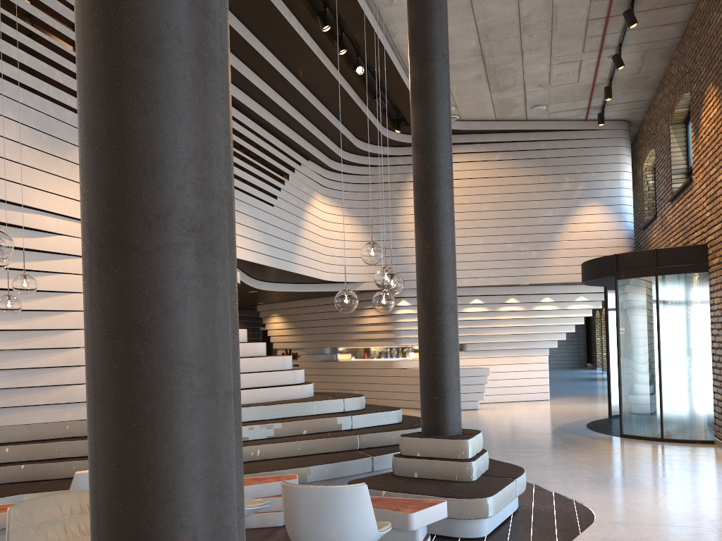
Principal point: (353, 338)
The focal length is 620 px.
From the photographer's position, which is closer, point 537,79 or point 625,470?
point 625,470

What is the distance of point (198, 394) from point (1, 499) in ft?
15.8

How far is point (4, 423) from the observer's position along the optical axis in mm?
5857

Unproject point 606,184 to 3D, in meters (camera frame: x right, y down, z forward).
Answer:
(5.40, -3.27, 13.31)

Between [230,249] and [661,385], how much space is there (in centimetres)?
877

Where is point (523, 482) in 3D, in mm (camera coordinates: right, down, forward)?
(1520, 1295, 5567)

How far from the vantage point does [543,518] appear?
5422 millimetres

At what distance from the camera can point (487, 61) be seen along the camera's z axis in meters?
10.3

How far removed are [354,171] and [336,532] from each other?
1094 cm

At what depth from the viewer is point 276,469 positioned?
606 cm

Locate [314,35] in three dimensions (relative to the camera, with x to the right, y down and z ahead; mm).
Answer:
(-563, -4289, 8816)

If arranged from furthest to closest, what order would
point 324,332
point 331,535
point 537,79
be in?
point 324,332, point 537,79, point 331,535

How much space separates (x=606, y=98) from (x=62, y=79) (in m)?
9.23

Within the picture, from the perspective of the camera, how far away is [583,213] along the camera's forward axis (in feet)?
43.8

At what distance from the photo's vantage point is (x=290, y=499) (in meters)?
3.70

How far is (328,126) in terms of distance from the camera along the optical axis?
11.5 meters

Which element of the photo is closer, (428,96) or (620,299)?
(428,96)

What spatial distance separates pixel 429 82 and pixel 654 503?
14.4 ft

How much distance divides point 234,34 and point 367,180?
5.94 meters

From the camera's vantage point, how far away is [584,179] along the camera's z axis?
13343mm

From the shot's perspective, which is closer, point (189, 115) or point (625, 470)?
point (189, 115)

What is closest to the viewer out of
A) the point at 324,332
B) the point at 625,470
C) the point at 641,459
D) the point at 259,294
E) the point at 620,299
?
the point at 625,470

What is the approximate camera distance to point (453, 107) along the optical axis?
12198mm
